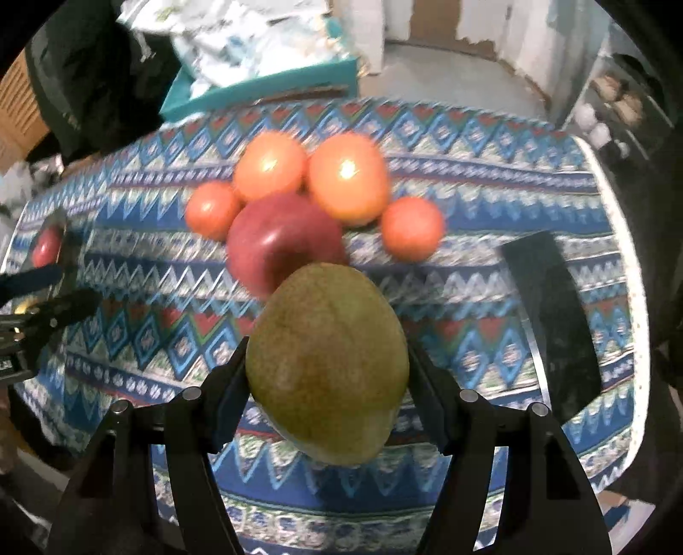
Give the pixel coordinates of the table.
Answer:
(615,205)

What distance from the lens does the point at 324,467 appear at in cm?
13.6

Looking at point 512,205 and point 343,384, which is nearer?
point 343,384

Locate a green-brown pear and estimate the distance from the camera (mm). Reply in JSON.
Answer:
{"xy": [329, 363], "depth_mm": 80}

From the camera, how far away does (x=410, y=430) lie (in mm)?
145

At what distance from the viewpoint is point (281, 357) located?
0.276ft

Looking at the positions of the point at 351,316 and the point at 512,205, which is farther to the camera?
the point at 512,205

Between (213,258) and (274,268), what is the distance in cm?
9.4

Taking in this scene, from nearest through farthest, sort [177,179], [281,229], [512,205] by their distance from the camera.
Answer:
[281,229] → [512,205] → [177,179]

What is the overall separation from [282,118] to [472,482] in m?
0.292

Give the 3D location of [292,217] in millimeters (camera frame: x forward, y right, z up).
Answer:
(136, -20, 31)

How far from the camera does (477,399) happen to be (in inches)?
2.71

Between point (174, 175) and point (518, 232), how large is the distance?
1.116 ft

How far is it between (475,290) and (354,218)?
10.6 centimetres

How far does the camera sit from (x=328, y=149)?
0.160 m

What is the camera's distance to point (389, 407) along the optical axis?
3.34 inches

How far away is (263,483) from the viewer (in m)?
0.130

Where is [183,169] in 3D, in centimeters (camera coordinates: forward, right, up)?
(23.1, -15.4, 11.2)

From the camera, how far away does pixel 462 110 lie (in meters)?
0.212
